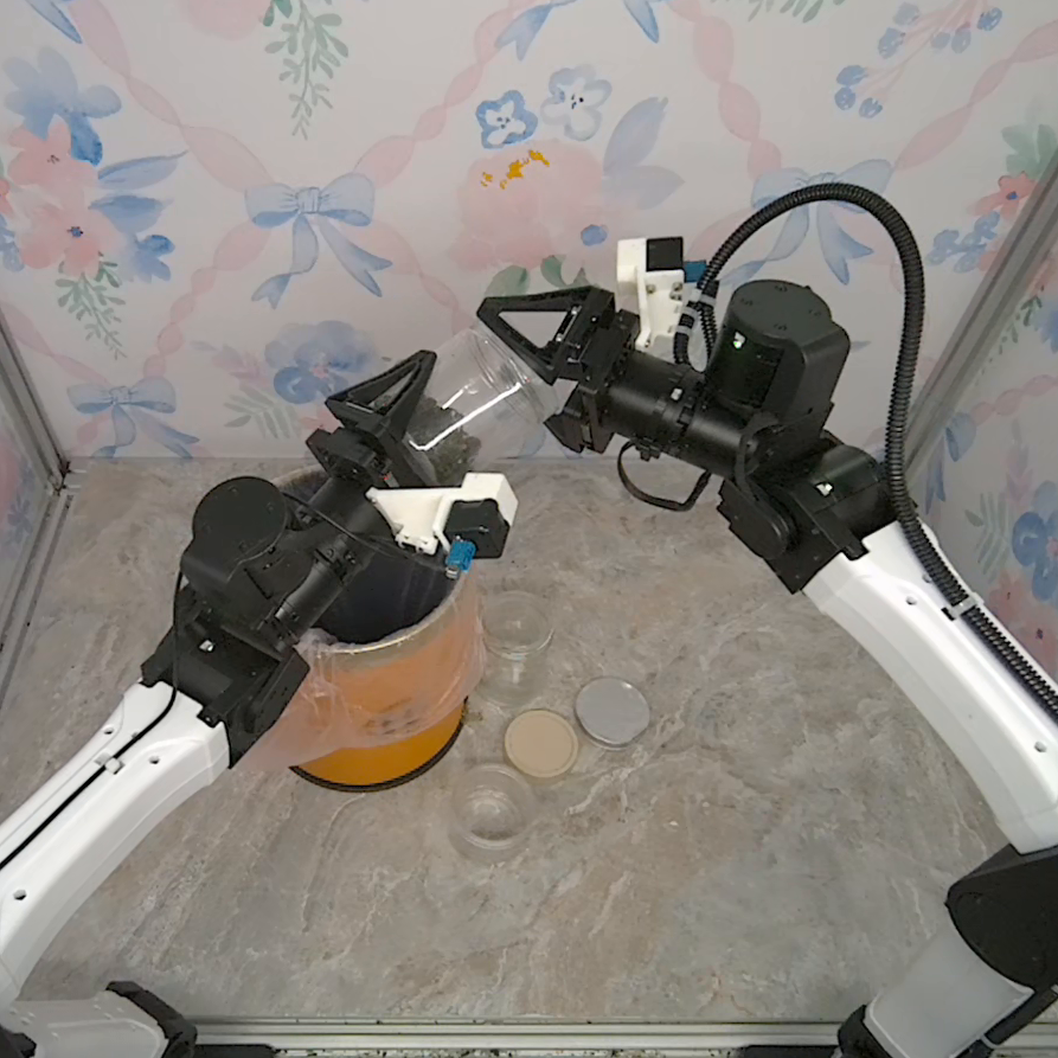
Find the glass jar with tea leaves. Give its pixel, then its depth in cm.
(520, 637), 93.0 cm
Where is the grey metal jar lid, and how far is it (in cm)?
(607, 711), 99.2 cm
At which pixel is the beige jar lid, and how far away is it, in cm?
(542, 742), 95.8 cm
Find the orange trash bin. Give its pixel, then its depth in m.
(395, 762), 0.940 m
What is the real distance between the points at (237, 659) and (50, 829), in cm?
14.2
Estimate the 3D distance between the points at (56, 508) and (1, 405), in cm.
15.9
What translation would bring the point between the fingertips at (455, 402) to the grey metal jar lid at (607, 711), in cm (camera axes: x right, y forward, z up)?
18.2, 35.6, -28.5
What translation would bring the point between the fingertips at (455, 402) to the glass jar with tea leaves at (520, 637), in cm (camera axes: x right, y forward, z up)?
7.8, 29.3, -19.6
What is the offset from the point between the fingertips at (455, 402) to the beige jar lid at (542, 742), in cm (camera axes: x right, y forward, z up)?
10.4, 32.2, -31.2
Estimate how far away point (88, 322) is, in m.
1.093
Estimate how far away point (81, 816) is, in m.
0.464
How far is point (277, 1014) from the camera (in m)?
0.802
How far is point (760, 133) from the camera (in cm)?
92.3
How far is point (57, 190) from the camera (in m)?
0.958
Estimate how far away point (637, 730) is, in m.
0.973
